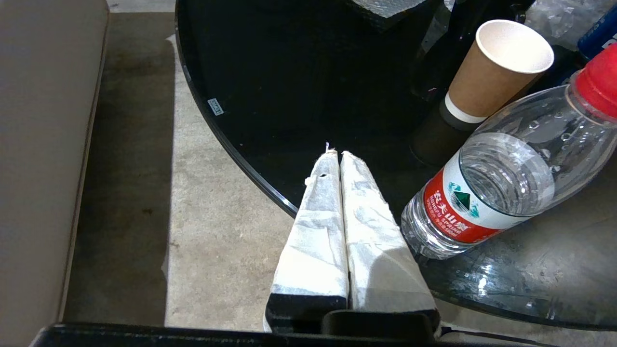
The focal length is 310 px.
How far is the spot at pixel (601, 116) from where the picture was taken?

13.6 centimeters

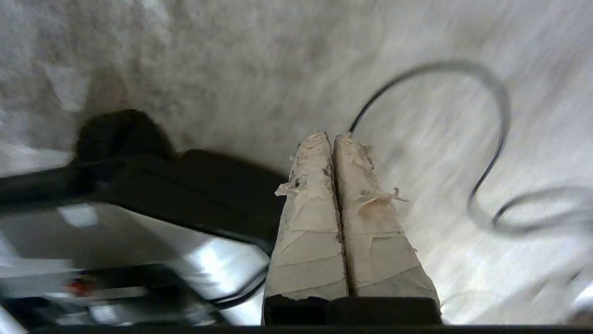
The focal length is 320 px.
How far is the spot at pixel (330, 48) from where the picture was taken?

44.0 centimeters

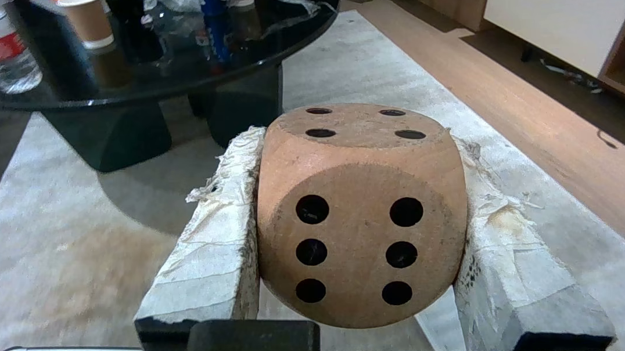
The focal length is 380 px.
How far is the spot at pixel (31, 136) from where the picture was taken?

130.9 centimeters

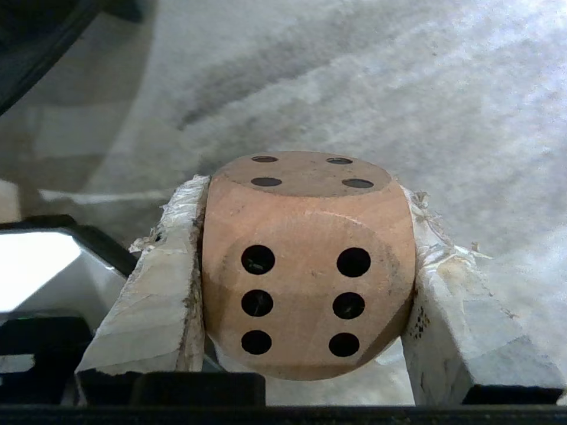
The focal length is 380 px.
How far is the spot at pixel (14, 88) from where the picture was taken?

22.7 centimeters

